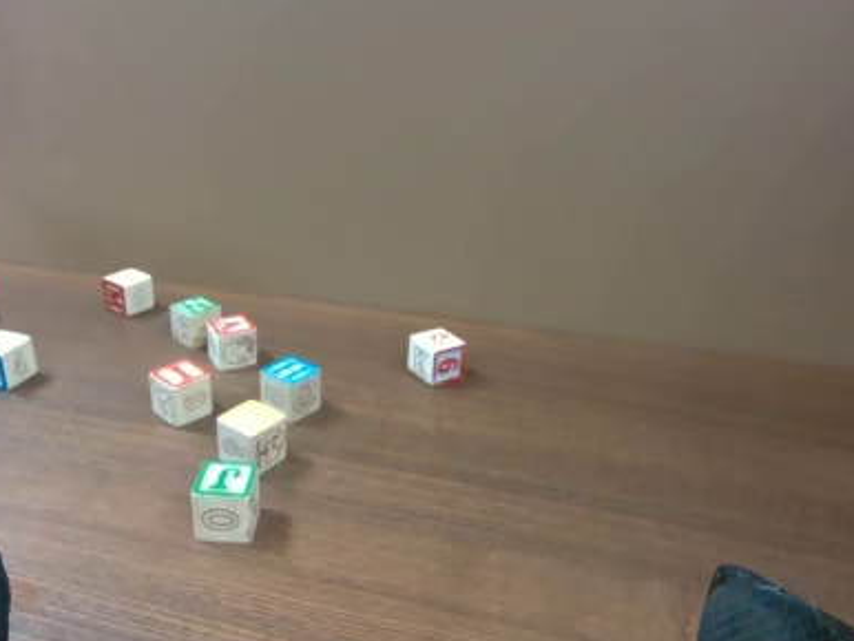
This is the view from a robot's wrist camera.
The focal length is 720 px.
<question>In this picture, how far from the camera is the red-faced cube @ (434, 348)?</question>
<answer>Somewhere near 0.52 m.</answer>
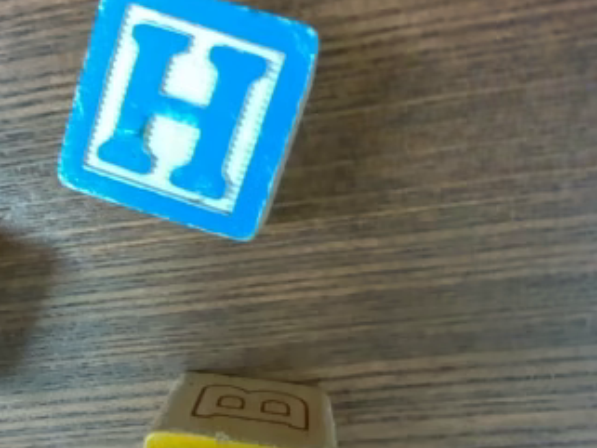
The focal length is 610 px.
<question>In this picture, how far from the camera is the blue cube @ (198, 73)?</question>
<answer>Somewhere near 0.09 m.</answer>
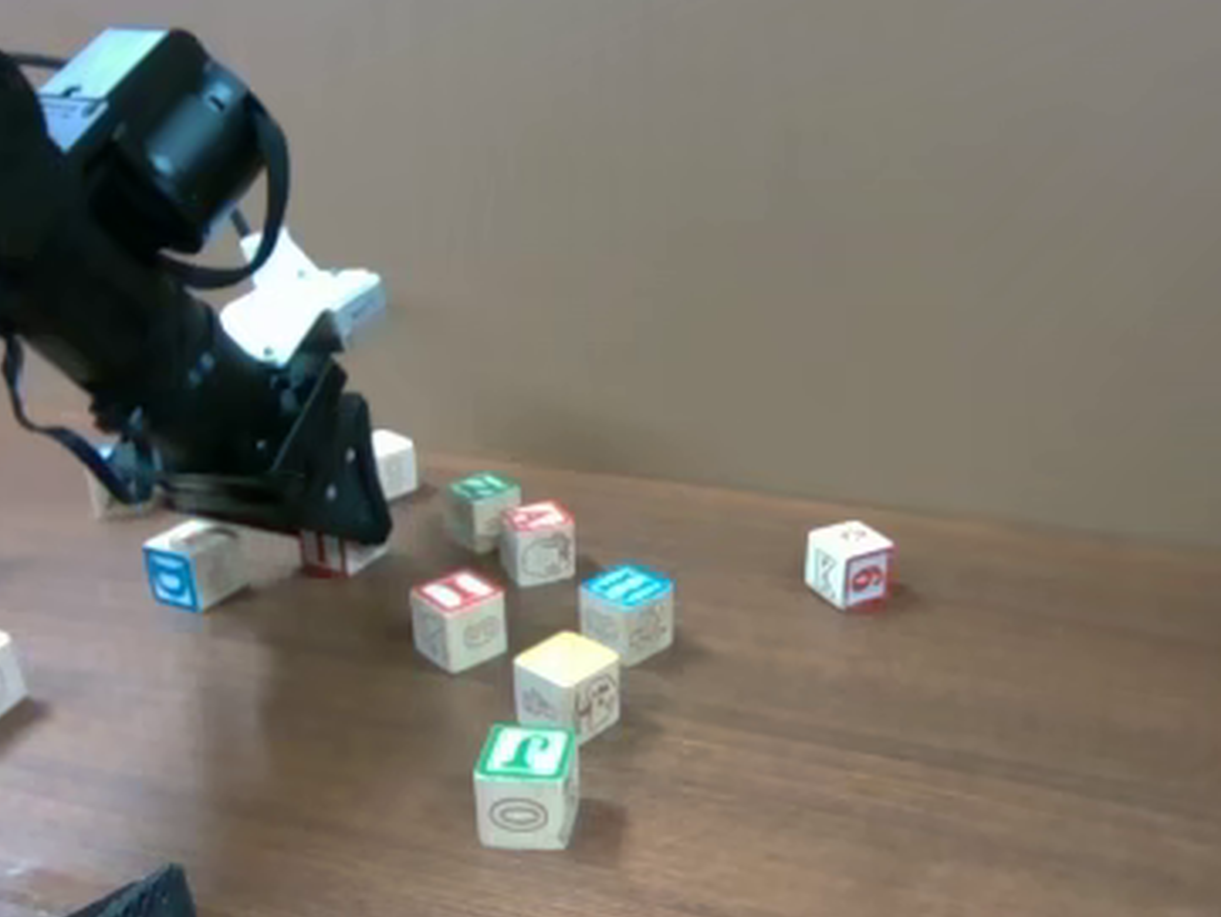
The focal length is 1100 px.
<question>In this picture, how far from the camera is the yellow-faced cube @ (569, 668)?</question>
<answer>Somewhere near 0.42 m.</answer>
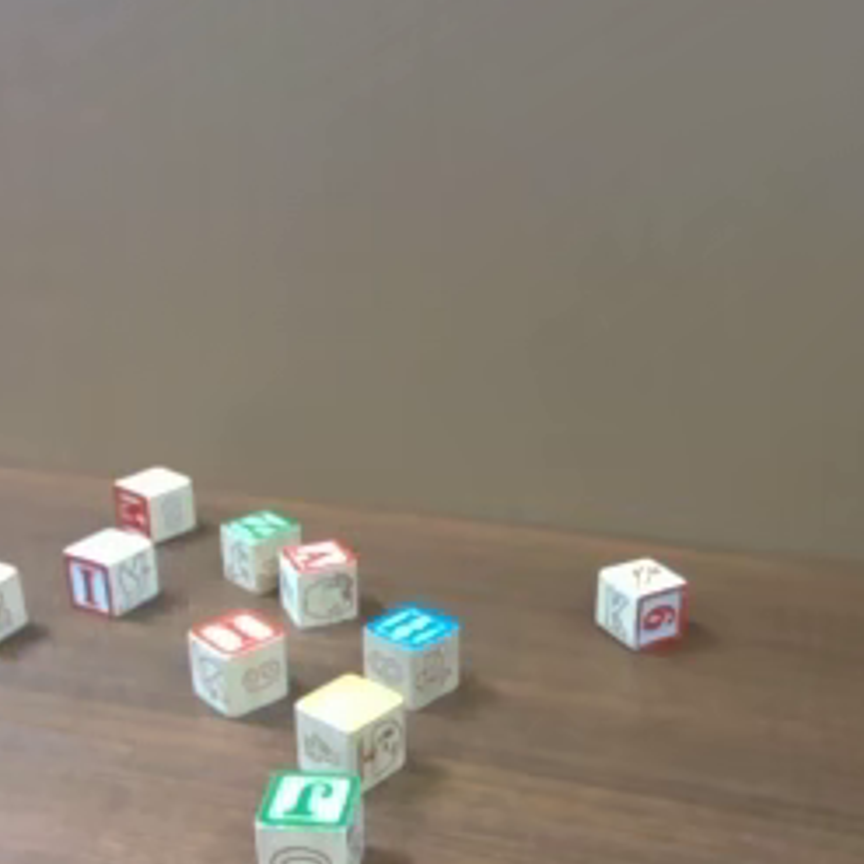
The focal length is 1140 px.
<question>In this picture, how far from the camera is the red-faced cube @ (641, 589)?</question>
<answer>Somewhere near 0.52 m.</answer>
